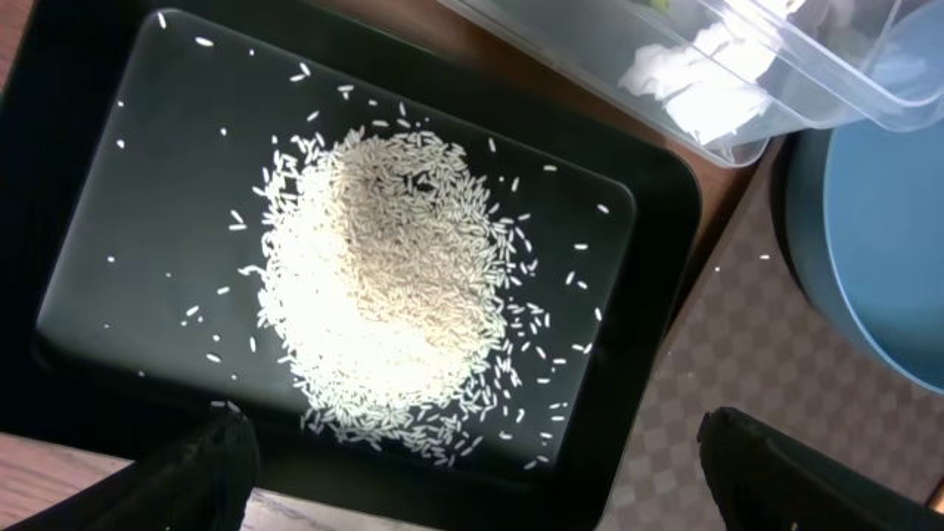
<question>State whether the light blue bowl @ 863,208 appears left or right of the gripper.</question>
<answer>For the light blue bowl @ 863,208, it's right.</answer>
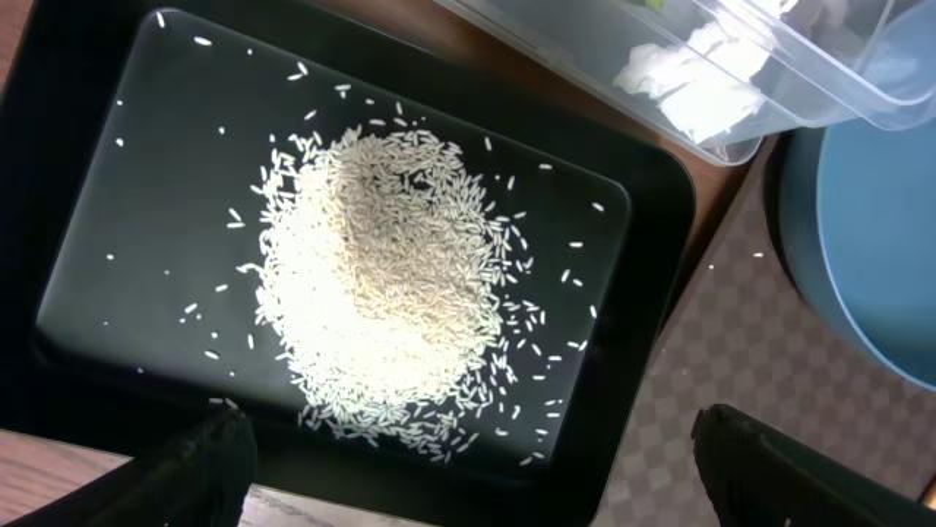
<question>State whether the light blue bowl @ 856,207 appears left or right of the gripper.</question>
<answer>For the light blue bowl @ 856,207, it's right.</answer>
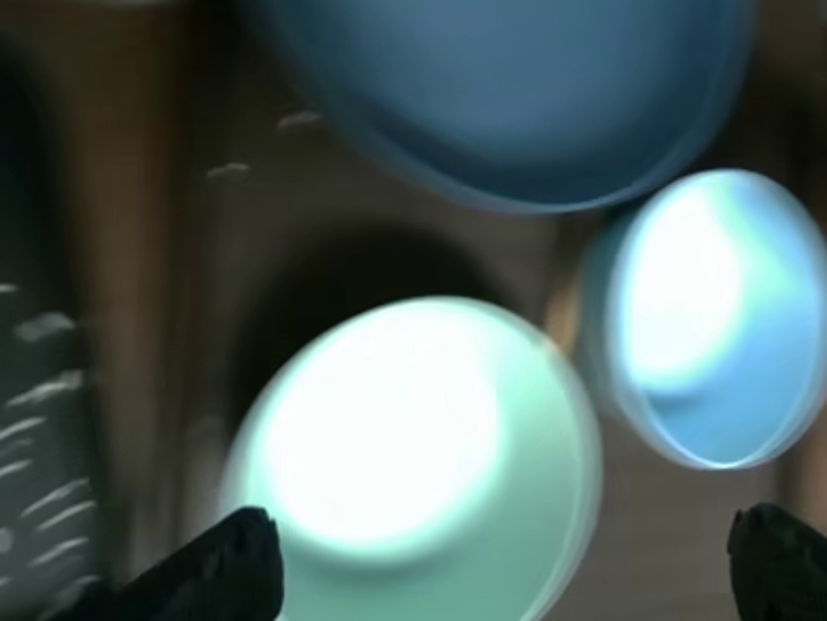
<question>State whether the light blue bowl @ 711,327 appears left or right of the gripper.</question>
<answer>For the light blue bowl @ 711,327, it's right.</answer>
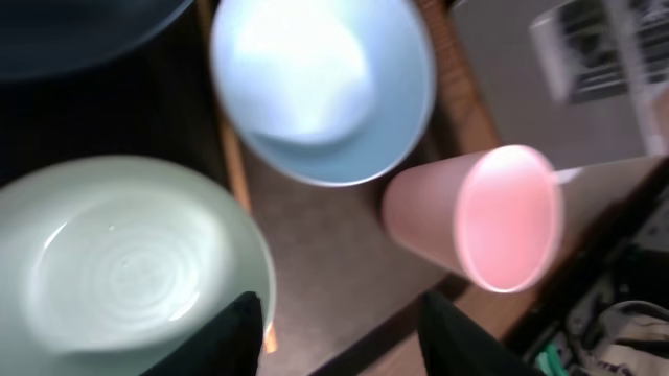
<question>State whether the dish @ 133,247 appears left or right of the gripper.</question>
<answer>For the dish @ 133,247, it's left.</answer>
